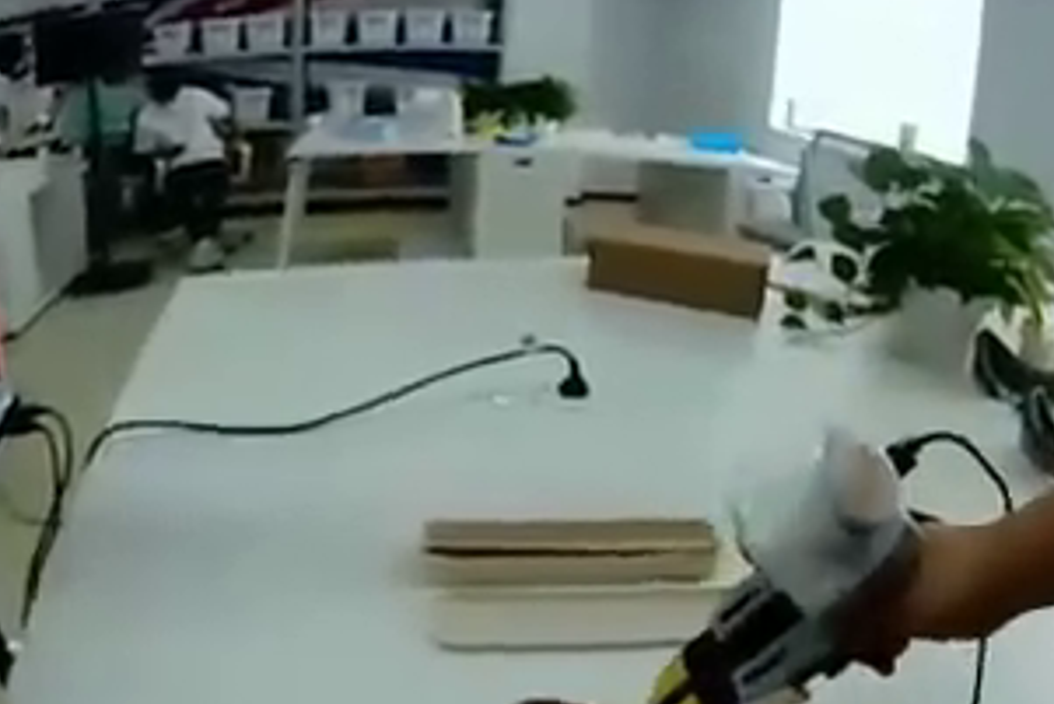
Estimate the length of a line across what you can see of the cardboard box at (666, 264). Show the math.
Physical span ≈ 28.8 cm
Edges: (591, 250), (763, 283)
Span in the image = √((763 - 591)² + (283 - 250)²) = 175 px
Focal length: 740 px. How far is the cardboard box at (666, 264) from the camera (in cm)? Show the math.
Depth = focal length × physical span / span in the image = 740 × 28.8 / 175 = 121.8 cm
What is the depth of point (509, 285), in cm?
122.0
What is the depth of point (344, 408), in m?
0.789
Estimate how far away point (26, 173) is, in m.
3.109
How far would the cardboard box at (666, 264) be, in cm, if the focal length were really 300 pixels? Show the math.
Depth = focal length × physical span / span in the image = 300 × 28.8 / 175 = 49.4 cm
